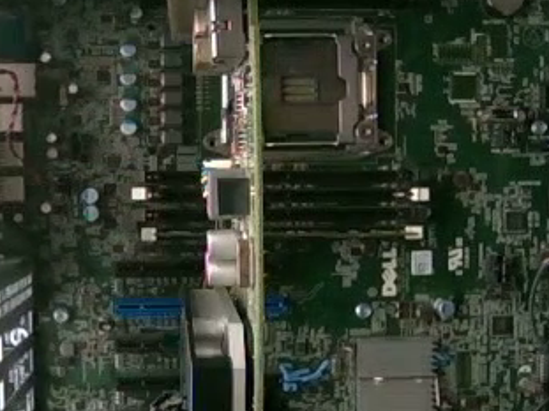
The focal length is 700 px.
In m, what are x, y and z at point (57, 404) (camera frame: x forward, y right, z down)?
(0.365, -0.118, 0.109)

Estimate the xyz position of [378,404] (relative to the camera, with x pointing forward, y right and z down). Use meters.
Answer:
(0.386, 0.056, 0.109)

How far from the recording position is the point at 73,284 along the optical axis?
0.37 meters

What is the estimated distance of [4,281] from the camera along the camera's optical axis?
289 mm

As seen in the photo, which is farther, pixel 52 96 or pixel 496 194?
pixel 496 194

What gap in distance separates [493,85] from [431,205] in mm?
75

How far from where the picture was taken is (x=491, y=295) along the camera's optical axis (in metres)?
0.40

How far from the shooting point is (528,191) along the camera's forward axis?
404 millimetres

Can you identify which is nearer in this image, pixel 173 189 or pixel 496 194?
pixel 173 189

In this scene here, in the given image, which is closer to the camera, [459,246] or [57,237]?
[57,237]

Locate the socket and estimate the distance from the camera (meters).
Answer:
(306,82), 0.381 meters

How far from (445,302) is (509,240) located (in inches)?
2.01

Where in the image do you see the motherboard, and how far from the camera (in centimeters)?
(458, 143), 39.7 centimeters

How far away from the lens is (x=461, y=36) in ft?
1.30

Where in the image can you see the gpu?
(233,231)

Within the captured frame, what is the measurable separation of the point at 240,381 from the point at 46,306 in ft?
0.85

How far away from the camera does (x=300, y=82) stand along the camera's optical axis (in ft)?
1.25

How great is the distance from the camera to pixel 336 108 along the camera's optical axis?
383 mm

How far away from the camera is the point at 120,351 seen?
0.37 m

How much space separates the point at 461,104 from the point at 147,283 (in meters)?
0.20
